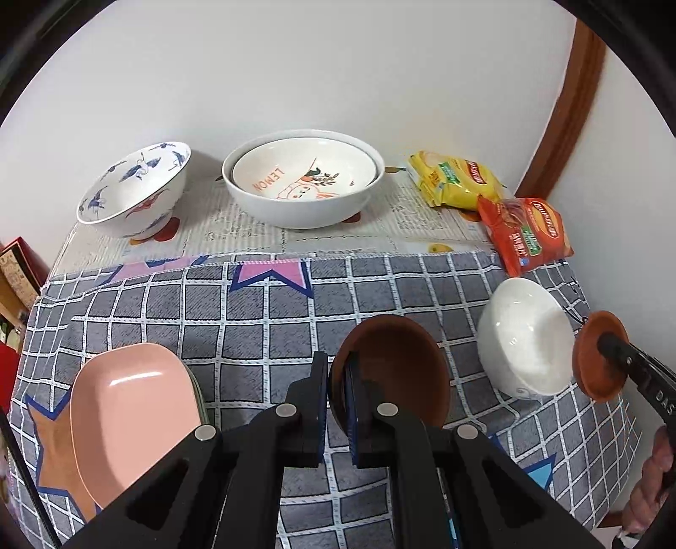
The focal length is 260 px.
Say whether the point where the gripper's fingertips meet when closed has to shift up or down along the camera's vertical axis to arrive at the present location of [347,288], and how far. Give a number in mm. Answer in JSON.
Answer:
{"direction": "up", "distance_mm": 40}

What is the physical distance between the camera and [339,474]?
0.157 metres

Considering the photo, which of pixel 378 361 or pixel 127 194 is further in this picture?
pixel 127 194

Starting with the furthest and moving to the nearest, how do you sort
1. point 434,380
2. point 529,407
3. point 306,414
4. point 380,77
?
1. point 380,77
2. point 529,407
3. point 434,380
4. point 306,414

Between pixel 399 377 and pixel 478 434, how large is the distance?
0.246 feet

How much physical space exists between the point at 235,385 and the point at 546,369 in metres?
0.300

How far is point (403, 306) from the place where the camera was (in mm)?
251

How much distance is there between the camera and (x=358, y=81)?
0.287m

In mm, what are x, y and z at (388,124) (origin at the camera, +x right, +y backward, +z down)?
(89, -355, -277)

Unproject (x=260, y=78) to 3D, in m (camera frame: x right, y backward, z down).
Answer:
(-0.102, -0.259, -0.299)

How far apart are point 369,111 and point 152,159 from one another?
34.8 centimetres

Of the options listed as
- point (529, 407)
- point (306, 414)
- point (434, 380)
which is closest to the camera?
point (306, 414)

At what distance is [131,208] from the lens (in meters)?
0.205

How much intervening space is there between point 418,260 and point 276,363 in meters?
0.185

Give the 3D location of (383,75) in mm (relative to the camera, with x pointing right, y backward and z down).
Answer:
(73, -280, -324)

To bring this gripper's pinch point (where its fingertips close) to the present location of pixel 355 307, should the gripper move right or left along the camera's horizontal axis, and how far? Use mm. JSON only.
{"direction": "right", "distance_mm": 21}

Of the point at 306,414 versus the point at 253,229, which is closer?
the point at 306,414

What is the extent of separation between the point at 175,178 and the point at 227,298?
158 millimetres

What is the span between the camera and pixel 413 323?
0.442 ft

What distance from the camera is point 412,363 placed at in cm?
13.7

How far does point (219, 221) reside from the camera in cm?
30.5

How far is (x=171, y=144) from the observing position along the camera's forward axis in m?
0.283

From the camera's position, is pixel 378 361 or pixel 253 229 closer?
pixel 378 361

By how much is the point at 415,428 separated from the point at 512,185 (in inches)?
26.02

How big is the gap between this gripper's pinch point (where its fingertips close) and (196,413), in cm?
10.4

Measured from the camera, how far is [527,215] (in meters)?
0.281

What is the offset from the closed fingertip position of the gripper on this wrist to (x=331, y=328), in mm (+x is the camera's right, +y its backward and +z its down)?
(-2, -105, -3)
